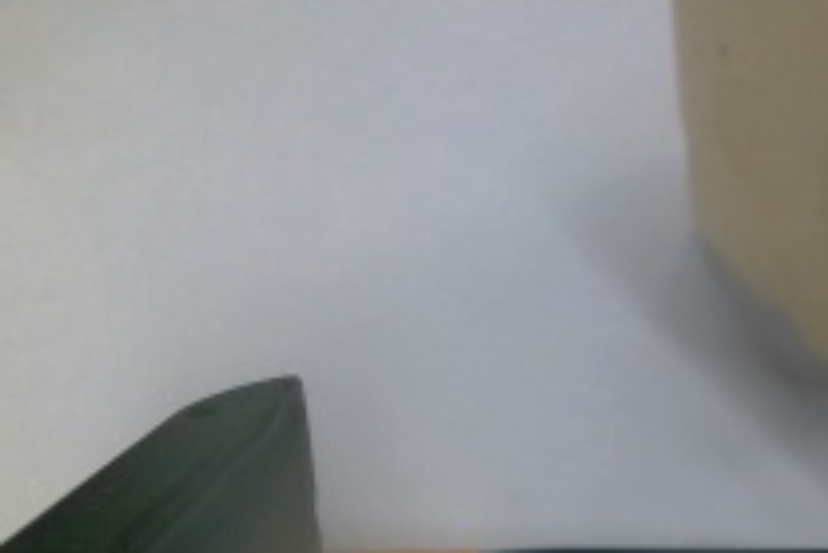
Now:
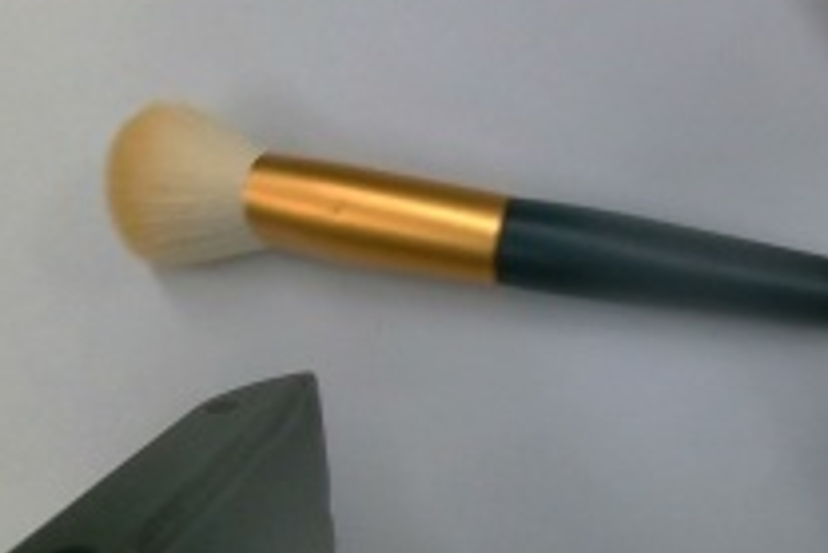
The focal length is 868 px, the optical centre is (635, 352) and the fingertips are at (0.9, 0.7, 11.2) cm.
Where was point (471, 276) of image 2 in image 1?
out of view
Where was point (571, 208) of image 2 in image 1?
[529, 551]
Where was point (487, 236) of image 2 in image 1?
out of view
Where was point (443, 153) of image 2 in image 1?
[417, 525]
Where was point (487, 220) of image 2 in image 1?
out of view
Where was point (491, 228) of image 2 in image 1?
out of view
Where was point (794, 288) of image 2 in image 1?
out of view
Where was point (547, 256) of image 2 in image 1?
out of view
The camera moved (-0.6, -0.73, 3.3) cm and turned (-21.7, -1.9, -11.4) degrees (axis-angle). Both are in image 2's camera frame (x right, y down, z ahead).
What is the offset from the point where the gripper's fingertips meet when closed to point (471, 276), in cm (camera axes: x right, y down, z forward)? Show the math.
Match in image 1: out of view, so can't triangulate
Estimated depth ≈ 15.9 cm
Right of the camera = (x - centre x) * depth / focal length = (471 - 635) * 15.9 / 868 = -3.0 cm
Down from the camera = (y - centre y) * depth / focal length = (276 - 352) * 15.9 / 868 = -1.4 cm
Offset = (right, down, depth) - fingertips = (-3.0, -1.4, 15.9) - (0.9, 0.7, 11.2) = (-3.9, -2.1, 4.7) cm
Would the fingertips close on that exact spot? no
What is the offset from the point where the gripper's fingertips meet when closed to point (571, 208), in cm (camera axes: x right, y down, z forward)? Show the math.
Match in image 1: (529, 551)
Lens distortion: small
Without the rotation = (529, 551) rotated by (21.7, 1.9, 11.4) degrees = (555, 198)
Disparity in x = 555 - 571 = -16 px
Pixels from centre = 555 - 635 = -80 px
Depth = (focal length * move right - pixels from centre * move ahead) / disparity = (868 * (-0.6) - (-80) * 3.3) / (-16) = (-520.8 - (-264)) / (-16) = -256.8 / (-16) = 16.1 cm
Right of the camera = (x - centre x) * depth / focal length = (571 - 635) * 16.1 / 868 = -1.2 cm
Down from the camera = (y - centre y) * depth / focal length = (208 - 352) * 16.1 / 868 = -2.7 cm
Offset = (right, down, depth) - fingertips = (-1.2, -2.7, 16.1) - (0.9, 0.7, 11.2) = (-2.1, -3.4, 4.9) cm
Would the fingertips close on that exact spot? no
